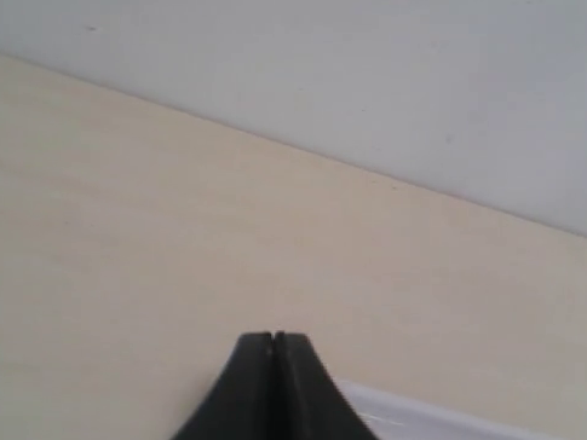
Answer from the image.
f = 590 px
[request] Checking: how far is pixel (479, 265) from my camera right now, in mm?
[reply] 410mm
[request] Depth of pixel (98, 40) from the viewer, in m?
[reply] 0.35m
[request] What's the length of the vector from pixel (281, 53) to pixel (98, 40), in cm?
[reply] 11cm
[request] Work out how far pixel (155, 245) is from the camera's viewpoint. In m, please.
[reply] 0.29m
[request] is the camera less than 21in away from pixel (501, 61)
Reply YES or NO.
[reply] YES
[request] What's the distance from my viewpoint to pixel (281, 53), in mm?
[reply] 361mm
